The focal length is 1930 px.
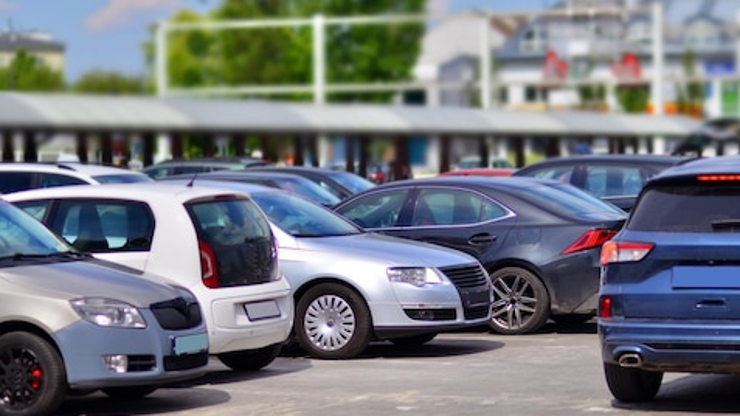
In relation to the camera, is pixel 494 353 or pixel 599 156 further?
pixel 599 156

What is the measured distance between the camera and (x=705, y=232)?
36.7 feet

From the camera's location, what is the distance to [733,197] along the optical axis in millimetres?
11295

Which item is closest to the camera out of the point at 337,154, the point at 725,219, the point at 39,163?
the point at 725,219

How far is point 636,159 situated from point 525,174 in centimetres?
202

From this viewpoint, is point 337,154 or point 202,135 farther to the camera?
point 337,154

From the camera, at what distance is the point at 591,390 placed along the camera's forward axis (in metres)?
12.9

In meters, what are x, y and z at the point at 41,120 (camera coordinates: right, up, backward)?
(-5.49, 1.46, -32.29)

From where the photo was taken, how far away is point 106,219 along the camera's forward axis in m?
14.2

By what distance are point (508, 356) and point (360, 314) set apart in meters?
1.26

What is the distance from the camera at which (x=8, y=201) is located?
14277mm

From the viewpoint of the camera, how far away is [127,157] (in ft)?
137

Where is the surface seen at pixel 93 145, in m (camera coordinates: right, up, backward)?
(-5.16, 1.17, -36.12)

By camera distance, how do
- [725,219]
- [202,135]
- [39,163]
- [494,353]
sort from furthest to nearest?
1. [202,135]
2. [39,163]
3. [494,353]
4. [725,219]

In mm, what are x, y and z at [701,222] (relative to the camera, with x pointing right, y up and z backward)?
(1945, -86, -11251)

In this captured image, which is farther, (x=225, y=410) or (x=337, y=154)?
(x=337, y=154)

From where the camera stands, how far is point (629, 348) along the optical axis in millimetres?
11231

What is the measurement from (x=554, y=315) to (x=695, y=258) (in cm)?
710

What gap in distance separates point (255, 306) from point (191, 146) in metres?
38.3

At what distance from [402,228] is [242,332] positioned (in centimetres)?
462

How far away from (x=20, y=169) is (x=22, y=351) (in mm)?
9124

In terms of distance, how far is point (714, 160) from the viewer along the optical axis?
39.5 feet

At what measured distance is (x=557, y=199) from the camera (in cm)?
1808
